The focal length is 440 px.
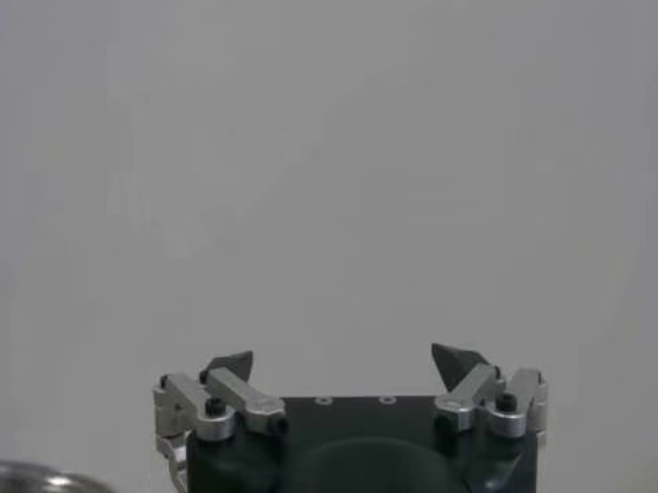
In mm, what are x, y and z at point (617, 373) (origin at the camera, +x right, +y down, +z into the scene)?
(302, 133, 459)

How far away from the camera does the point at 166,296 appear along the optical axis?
0.665 metres

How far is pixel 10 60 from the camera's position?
918 mm

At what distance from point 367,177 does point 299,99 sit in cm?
17.4

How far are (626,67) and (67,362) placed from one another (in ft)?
2.910

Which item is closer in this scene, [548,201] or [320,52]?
[548,201]

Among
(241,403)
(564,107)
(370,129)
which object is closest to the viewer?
(241,403)

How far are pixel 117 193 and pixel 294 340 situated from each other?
414 millimetres

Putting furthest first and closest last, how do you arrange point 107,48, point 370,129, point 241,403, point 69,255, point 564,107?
point 107,48
point 69,255
point 370,129
point 564,107
point 241,403

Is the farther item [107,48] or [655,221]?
[107,48]

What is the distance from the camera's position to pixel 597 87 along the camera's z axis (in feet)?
1.748

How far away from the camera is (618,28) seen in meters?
0.540

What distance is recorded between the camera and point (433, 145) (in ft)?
1.910

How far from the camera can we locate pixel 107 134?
784 millimetres

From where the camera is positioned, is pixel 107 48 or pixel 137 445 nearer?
pixel 137 445

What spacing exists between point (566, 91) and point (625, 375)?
336mm

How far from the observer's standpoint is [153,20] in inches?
31.83

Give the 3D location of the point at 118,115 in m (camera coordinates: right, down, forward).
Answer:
(-0.376, -0.233, 0.786)

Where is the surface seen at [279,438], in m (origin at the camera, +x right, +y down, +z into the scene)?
(-0.017, 0.064, 0.145)

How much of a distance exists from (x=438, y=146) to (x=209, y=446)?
51.1 centimetres

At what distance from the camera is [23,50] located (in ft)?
2.997

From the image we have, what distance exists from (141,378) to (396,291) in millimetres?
400

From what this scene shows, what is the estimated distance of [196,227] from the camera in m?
0.678
